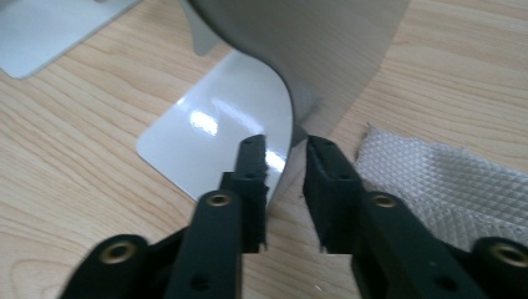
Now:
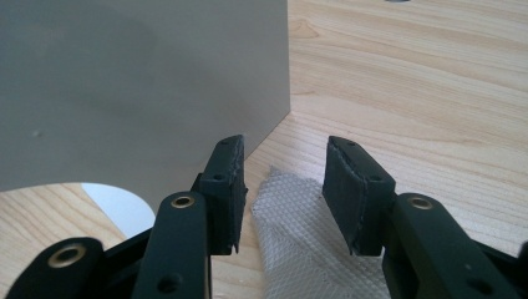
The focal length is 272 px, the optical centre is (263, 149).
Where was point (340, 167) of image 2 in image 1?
on the gripper
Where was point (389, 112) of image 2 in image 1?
[497, 65]
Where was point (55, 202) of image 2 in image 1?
[113, 146]
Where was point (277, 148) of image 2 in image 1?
[377, 97]
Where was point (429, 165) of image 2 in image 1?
out of view
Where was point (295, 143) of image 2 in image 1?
[398, 92]
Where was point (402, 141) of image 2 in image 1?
[520, 94]
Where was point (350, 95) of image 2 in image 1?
[449, 47]
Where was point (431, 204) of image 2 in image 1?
on the gripper
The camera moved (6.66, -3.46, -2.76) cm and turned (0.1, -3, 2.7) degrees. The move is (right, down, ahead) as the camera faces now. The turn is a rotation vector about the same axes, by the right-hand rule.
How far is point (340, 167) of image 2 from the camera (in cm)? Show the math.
In image 1: it moves with the camera, so can't triangulate
Depth: about 9.2 cm
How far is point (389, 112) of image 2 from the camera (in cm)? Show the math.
In image 1: (497, 65)
Lens distortion: small
With the camera's turn undone = (497, 65) rotated by (-0.1, 3, -2.7) degrees = (518, 50)
Parallax in x = 518 - 389 = 129 px
Pixels from centre = 518 - 263 = 255 px
Depth = (focal length * move right - pixels from centre * move ahead) / parallax = (272 * 6.66 - 255 * (-2.76)) / 129 = (1811.52 - (-703.8)) / 129 = 2515.32 / 129 = 19.5 cm
